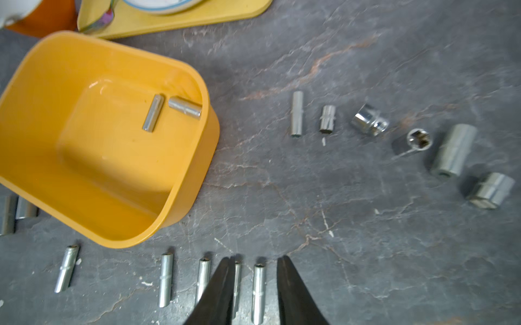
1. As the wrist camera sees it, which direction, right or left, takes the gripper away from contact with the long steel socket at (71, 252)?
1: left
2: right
2
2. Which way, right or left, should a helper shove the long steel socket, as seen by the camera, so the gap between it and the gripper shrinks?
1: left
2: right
2
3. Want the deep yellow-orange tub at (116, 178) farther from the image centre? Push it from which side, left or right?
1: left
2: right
2
